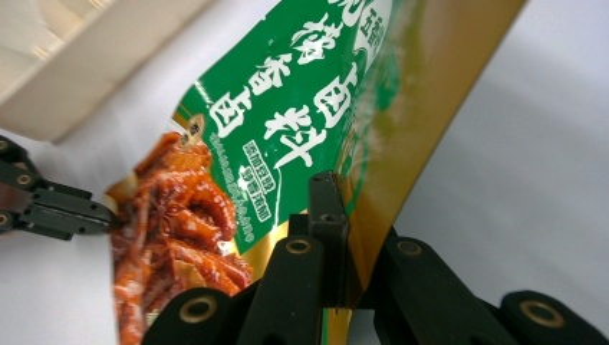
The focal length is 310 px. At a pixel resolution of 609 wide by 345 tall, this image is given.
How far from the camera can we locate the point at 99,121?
0.254 m

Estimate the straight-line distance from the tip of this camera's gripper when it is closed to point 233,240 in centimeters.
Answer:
6.4

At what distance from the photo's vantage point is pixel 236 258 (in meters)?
0.142

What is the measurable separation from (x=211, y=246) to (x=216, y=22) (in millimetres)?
182

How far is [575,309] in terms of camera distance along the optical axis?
103 millimetres

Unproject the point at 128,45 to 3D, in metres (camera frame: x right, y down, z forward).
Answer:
(-0.136, -0.098, 0.240)

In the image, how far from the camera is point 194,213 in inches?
6.45

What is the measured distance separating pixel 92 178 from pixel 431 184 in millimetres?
230

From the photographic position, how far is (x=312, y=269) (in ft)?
0.206

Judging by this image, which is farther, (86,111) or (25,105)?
(86,111)

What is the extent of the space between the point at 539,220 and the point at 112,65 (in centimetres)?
28.8

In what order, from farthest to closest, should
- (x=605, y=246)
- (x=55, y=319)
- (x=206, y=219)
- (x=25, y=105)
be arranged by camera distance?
1. (x=25, y=105)
2. (x=55, y=319)
3. (x=206, y=219)
4. (x=605, y=246)

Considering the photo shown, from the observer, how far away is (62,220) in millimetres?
166

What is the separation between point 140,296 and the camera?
16.0 centimetres

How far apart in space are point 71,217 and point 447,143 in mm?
196

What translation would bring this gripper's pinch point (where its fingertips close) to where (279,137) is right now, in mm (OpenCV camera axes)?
(-21, -24, 46)

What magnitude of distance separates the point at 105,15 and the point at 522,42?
255mm

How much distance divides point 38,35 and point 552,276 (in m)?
0.438

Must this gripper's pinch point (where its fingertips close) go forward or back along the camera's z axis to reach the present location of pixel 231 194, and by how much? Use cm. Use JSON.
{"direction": "forward", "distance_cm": 4.9}

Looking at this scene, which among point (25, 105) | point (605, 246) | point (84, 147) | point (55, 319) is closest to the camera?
point (605, 246)

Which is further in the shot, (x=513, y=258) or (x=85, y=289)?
(x=85, y=289)

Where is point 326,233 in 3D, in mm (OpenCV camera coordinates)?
(6, 15, 77)

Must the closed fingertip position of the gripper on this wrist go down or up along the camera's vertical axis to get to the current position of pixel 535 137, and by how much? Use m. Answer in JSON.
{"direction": "up", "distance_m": 0.021}

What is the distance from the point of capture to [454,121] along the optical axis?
14.4 centimetres

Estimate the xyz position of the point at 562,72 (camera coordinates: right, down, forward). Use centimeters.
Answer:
(11.2, -4.3, 13.4)

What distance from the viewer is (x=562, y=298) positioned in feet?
0.346

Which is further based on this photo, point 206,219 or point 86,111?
point 86,111
